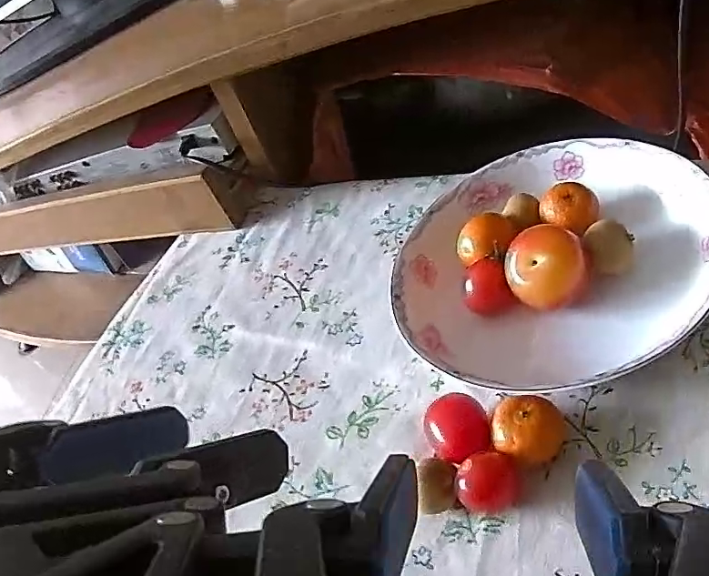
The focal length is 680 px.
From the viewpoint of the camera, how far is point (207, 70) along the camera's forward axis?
45.8cm

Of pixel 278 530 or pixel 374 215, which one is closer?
pixel 278 530

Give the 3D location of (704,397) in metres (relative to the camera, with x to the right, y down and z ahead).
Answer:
(0.159, 0.050, 0.277)

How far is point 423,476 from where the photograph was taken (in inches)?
11.59

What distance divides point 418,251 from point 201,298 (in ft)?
0.600

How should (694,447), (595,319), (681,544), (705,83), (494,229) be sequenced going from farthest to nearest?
(705,83) > (494,229) > (595,319) > (694,447) > (681,544)

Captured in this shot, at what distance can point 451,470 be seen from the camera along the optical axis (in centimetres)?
29.6

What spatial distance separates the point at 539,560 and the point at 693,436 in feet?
0.292

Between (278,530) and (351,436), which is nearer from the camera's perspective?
(278,530)

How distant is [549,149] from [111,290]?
2.093ft

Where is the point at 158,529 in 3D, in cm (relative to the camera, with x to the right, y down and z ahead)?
(-2.9, 3.3, 8.8)

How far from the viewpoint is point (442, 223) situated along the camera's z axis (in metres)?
0.403

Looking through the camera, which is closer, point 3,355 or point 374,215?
point 374,215

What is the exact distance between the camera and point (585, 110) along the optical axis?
490mm

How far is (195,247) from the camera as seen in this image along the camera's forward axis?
0.546 m

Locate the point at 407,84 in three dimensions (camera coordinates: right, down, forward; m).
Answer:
(0.039, -0.165, 0.533)

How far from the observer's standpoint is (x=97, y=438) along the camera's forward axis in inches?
7.56

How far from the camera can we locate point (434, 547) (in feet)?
0.952

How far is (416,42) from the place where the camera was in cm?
52.4

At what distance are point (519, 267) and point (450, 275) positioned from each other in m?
0.061

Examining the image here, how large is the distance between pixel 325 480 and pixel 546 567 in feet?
0.413

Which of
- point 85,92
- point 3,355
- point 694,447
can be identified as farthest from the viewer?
point 3,355

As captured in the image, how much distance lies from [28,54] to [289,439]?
0.706 metres
